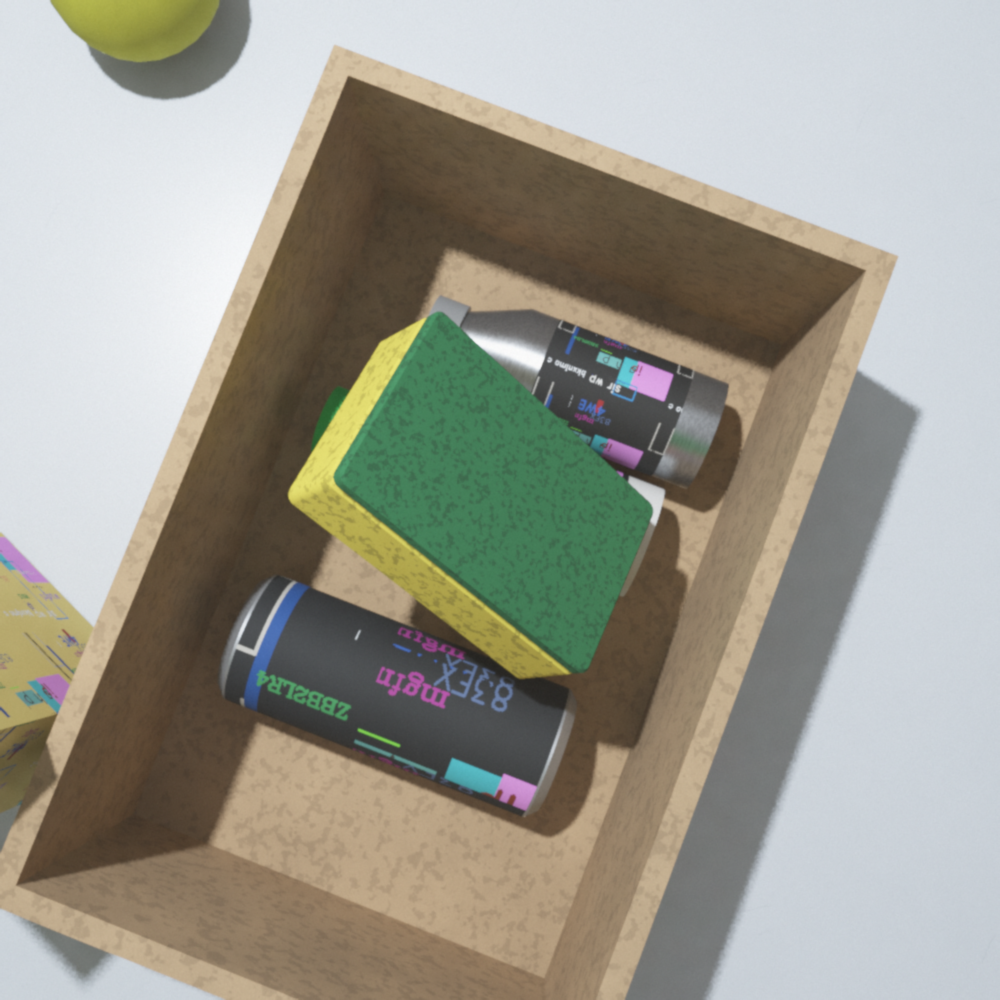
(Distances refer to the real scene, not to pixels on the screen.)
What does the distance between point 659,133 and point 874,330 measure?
127 millimetres

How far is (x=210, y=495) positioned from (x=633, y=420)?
16.2 cm

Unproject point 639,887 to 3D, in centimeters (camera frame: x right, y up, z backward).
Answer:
(4.4, -12.2, -36.6)

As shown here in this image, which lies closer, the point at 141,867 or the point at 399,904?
the point at 141,867

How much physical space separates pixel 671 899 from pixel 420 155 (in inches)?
12.45

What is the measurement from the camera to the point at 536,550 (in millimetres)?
382

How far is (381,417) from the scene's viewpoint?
0.354m

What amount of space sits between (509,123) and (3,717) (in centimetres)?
24.7

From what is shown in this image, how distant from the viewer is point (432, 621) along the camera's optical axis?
48.9 centimetres

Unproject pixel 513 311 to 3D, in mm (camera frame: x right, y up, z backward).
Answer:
(5, 76, -465)

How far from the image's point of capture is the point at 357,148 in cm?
43.3

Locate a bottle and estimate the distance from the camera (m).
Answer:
(604, 388), 0.450 m

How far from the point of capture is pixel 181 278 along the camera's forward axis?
1.653ft

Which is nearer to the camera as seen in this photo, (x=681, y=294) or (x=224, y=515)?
(x=224, y=515)

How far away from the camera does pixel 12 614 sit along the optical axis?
42.6 cm

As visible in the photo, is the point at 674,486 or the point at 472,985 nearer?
the point at 472,985

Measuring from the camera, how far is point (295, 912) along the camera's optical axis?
44.1cm

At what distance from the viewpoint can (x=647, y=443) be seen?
45.3cm
